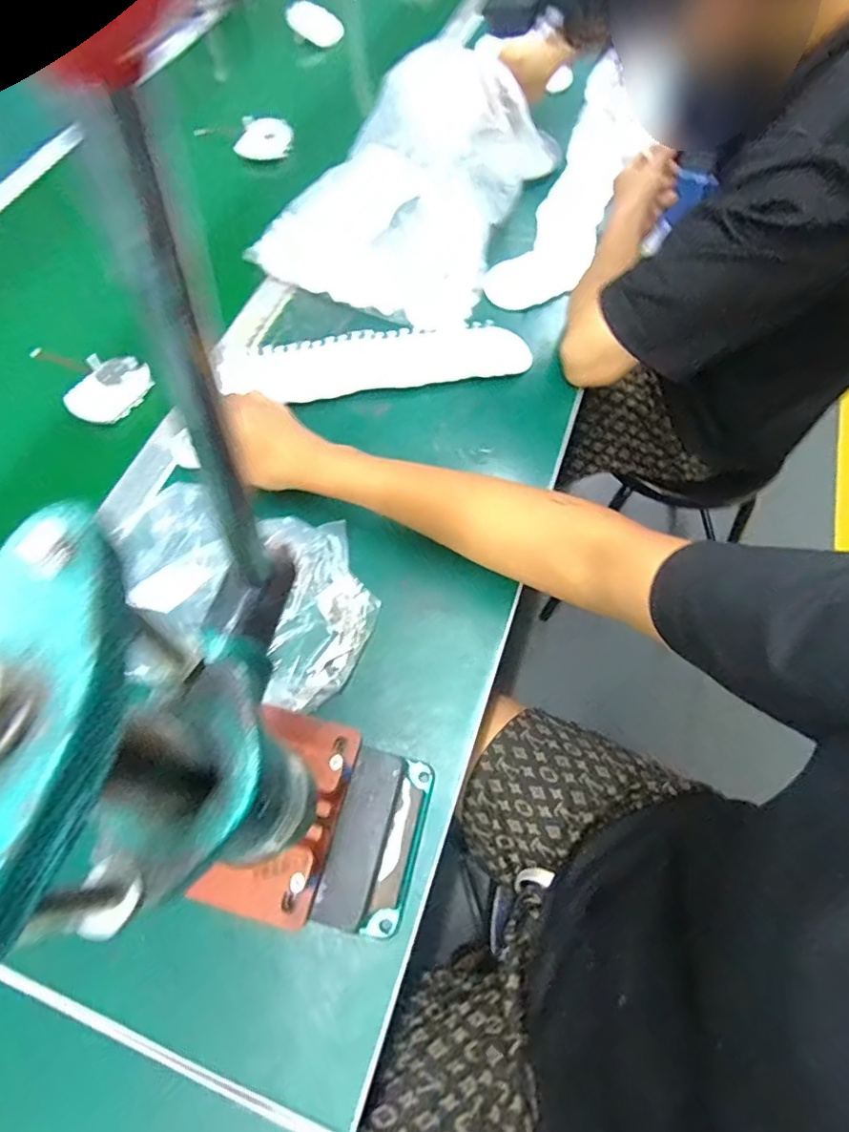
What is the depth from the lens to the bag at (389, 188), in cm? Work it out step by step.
Edge pixels: (497, 52), (306, 291)
Actual span across the view ≈ 35.1 cm
Span in the image = √((497 − 306)² + (291 − 52)²) = 306 px
Focal length ≈ 560 px
Distance = focal length × actual span / span in the image = 560 × 35.1 / 306 = 64.2 cm
